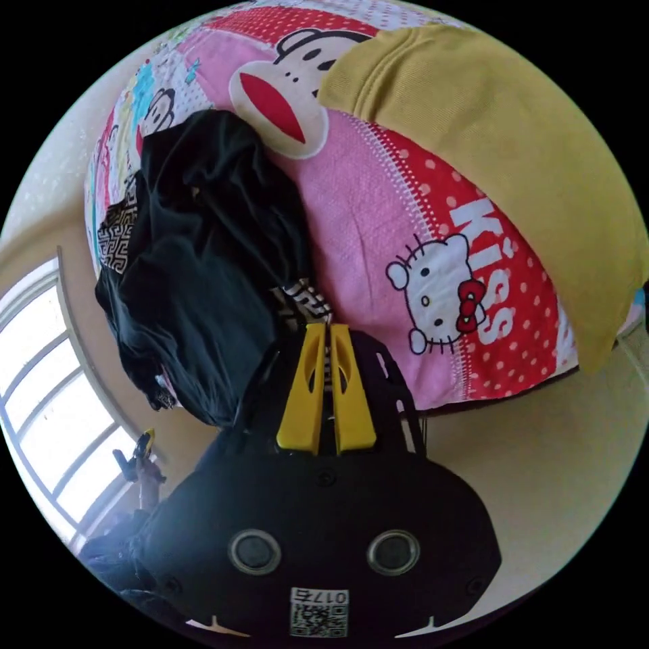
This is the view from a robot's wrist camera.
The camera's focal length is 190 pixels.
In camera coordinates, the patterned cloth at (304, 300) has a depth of 18 centimeters.
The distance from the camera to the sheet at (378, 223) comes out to 13 centimeters.
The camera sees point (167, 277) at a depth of 26 centimeters.
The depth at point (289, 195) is 15 centimeters.
